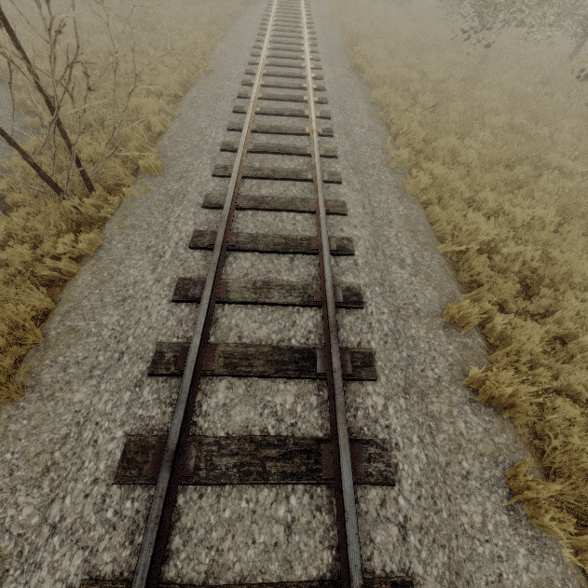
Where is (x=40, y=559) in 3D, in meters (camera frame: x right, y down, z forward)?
(-1.99, 2.09, 2.36)

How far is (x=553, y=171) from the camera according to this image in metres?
7.40

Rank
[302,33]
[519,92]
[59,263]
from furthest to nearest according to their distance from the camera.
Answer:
[302,33], [519,92], [59,263]

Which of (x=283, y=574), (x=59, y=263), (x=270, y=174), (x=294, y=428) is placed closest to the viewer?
(x=283, y=574)

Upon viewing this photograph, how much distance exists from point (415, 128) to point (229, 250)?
6235 mm

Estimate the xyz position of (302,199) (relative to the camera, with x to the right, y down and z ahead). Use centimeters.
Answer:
(15, -168, 532)

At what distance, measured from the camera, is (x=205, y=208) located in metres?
5.07

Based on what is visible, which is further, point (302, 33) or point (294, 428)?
point (302, 33)

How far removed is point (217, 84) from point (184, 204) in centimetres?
627

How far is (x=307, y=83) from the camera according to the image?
29.5 ft

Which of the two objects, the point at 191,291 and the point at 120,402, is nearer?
the point at 120,402

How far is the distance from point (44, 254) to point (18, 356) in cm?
195

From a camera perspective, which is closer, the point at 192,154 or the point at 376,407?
the point at 376,407

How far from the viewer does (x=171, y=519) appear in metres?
2.50

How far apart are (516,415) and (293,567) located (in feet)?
8.87

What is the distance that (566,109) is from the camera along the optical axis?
10108mm

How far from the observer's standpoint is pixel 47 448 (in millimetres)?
2893

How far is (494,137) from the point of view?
8.50 metres

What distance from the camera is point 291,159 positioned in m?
6.28

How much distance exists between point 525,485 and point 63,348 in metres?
5.09

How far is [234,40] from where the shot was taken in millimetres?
12346

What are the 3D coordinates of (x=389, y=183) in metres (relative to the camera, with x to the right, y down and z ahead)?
(2.01, -2.32, 6.22)

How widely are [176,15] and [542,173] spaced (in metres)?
17.5
